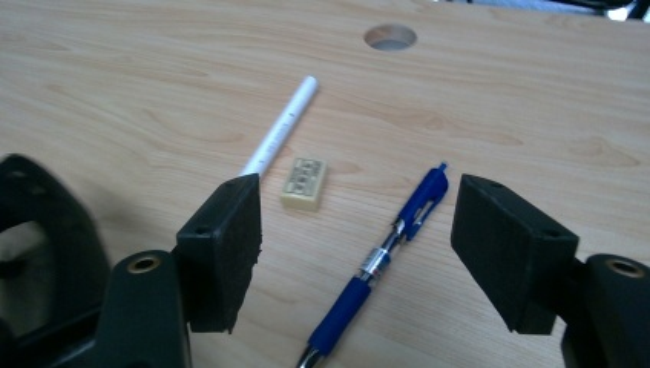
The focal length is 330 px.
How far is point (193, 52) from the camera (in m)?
0.327
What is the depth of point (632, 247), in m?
0.175
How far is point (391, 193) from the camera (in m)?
0.208
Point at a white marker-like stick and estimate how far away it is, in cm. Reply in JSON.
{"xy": [269, 147], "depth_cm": 22.5}
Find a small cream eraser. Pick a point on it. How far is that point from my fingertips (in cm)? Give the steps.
Where the fingertips would meet: pixel (350, 203), depth ≈ 11.2 cm
Small cream eraser: pixel (304, 186), depth ≈ 20.0 cm
Forward = object depth - fingertip depth = 20.0 - 11.2 = 8.8 cm
Right of the fingertips ≈ -2.1 cm
Down from the fingertips ≈ -0.5 cm
Total distance = sqrt(forward^2 + right^2 + down^2) = sqrt(8.8^2 + (-2.1)^2 + (-0.5)^2) = 9.1 cm
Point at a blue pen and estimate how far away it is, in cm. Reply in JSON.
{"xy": [426, 195], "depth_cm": 19.4}
